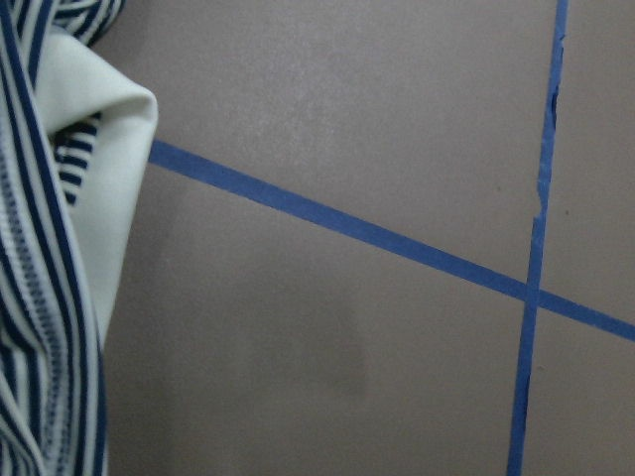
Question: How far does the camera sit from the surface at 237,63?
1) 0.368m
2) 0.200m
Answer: 2

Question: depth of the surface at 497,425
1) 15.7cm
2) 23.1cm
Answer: 2

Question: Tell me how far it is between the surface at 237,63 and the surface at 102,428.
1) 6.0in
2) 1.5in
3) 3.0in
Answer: 1

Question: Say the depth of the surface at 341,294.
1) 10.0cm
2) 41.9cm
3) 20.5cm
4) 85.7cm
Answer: 3

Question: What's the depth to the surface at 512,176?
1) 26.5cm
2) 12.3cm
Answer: 1

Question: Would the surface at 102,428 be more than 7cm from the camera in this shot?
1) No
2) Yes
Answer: 2

